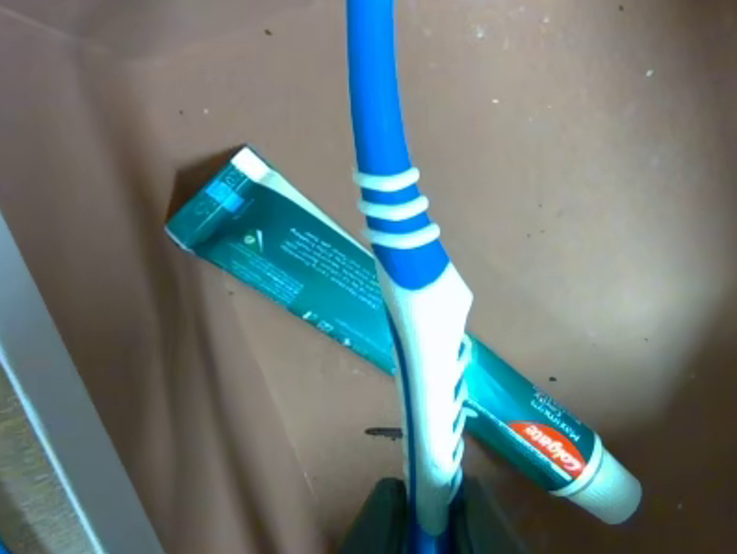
Operator: Where along the depth axis is point (717,491), counting from the camera?
Robot: 177 millimetres.
Operator: Let me know whether point (401,71) is farther from the camera than 400 millimetres.
Robot: No.
Operator: Now determine: point (422,519) or point (717,480), which is farther from the camera?
Robot: Point (717,480).
